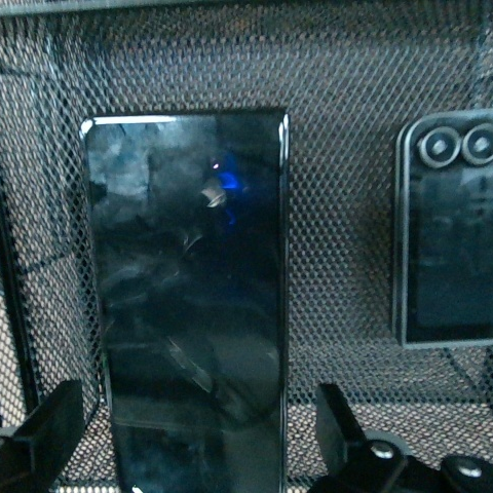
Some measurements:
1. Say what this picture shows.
Two dark phones, one large and one smaller with two camera lenses, lie on a black mesh surface with black gripper parts at the bottom of the view.
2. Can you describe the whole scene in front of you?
You are looking down at a black metal mesh surface with a large, glossy dark phone lying near the middle. A smaller dark device with two round lenses is at the right, cut off by the edge of the view. Your black gripper fingers reach in from the bottom, on either side of the large phone.
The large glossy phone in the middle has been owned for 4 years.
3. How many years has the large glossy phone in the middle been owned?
It has been owned for 4 years.
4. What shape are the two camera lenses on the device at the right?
They are round.
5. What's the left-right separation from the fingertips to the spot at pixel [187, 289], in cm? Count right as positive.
-0.5
